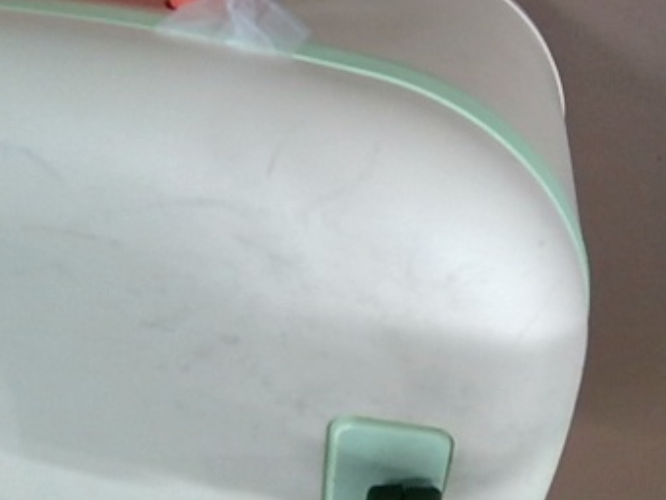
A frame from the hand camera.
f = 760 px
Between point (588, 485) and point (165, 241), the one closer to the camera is point (165, 241).
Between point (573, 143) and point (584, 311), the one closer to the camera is point (584, 311).
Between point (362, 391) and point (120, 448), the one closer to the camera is point (362, 391).
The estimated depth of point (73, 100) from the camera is 14.1 centimeters.
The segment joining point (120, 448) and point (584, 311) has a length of 10.4 centimeters.
